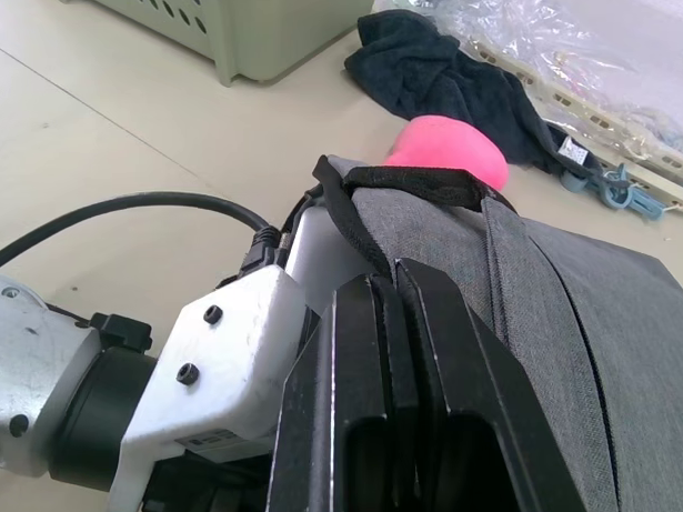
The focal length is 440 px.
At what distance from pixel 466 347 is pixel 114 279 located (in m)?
0.24

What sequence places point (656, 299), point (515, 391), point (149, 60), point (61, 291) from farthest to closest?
point (149, 60) > point (61, 291) > point (656, 299) > point (515, 391)

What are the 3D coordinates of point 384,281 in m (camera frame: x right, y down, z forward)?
(0.009, 0.005, 0.094)

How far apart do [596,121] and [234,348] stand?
459mm

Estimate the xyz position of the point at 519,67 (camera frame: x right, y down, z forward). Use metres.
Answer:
(0.176, -0.187, 0.429)

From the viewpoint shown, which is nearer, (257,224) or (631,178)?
(257,224)

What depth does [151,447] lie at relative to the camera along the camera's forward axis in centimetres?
10.5

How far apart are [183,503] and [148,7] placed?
0.43m

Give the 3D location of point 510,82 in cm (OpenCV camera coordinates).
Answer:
(16.1, -16.6, 41.4)

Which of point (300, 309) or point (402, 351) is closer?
point (402, 351)

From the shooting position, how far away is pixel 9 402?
12.2 centimetres

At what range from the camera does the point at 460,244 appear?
4.92 inches

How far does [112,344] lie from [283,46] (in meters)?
0.33

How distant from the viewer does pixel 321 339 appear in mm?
76

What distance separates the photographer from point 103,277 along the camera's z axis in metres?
0.25

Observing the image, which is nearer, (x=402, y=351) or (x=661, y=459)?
(x=402, y=351)

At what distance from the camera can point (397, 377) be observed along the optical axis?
6.4cm

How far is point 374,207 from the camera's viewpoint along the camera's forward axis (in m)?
0.13

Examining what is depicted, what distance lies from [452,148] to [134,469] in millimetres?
291

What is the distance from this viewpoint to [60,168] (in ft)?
0.97

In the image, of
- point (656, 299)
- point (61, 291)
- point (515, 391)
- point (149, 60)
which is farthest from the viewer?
point (149, 60)

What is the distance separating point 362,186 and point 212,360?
7.0 cm

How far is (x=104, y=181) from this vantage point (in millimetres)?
296
